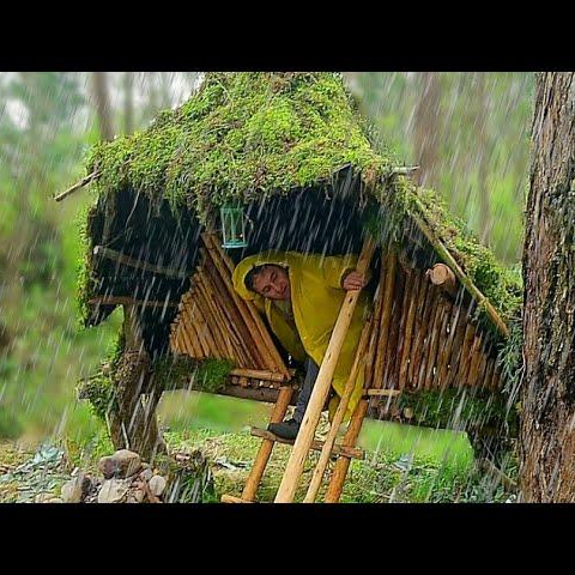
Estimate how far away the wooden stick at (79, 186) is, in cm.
509.0
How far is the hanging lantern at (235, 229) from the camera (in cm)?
446.1
